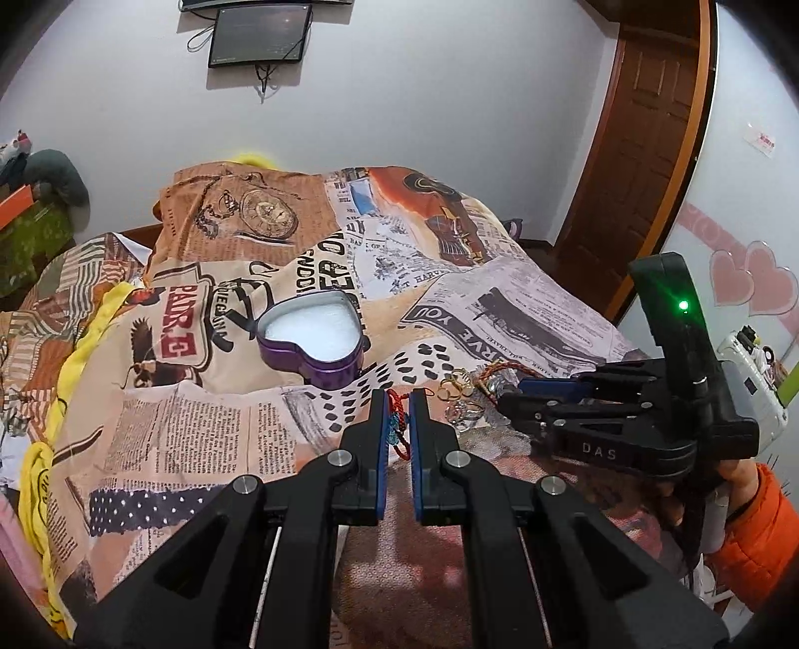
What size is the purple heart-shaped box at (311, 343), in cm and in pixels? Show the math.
Physical span: about 9.4 cm
Edges: (261, 356), (362, 331)
Apparent span = sqrt((362 - 261)^2 + (356 - 331)^2) = 104 px
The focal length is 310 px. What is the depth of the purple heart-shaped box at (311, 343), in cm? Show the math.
Depth = focal length * physical span / apparent span = 310 * 9.4 / 104 = 28.0 cm
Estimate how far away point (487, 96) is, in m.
1.258
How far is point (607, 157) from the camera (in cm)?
145.9
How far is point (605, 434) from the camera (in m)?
0.115
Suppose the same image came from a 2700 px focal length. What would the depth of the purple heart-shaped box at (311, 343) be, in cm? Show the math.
Depth = focal length * physical span / apparent span = 2700 * 9.4 / 104 = 244.0 cm
